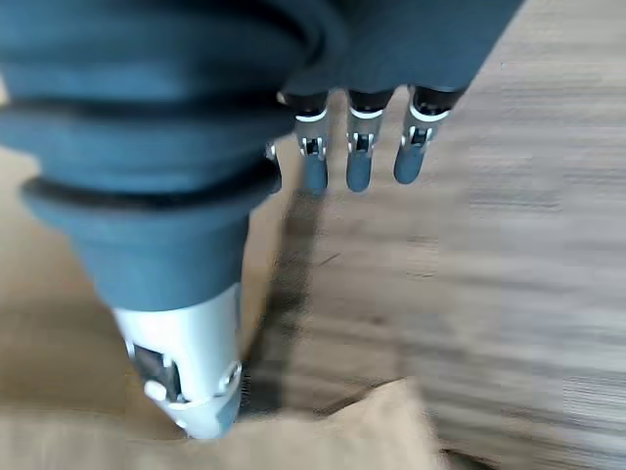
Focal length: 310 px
Query: Which sits closer to the camera, the surface at x=115, y=394 or the surface at x=95, y=93, in this frame?
a. the surface at x=115, y=394 b. the surface at x=95, y=93
Result: b.
Query: does the surface at x=119, y=399 sit further than 60mm away from the lens
a. Yes b. No
Result: a.
Query: i need the depth for the surface at x=286, y=90
a. 67mm b. 203mm c. 116mm
Result: a.
Query: distance camera the surface at x=216, y=73
a. 43mm b. 11mm c. 22mm
Result: a.
Query: Tell me the distance between the surface at x=115, y=394 and the surface at x=175, y=337.
a. 31mm b. 58mm c. 203mm d. 108mm
Result: d.
Query: Please tell me the depth of the surface at x=175, y=337 as seen from the camera.
a. 48mm b. 68mm
Result: b.
Query: camera to the surface at x=17, y=411 distance pls
a. 593mm b. 110mm c. 338mm d. 193mm
Result: b.
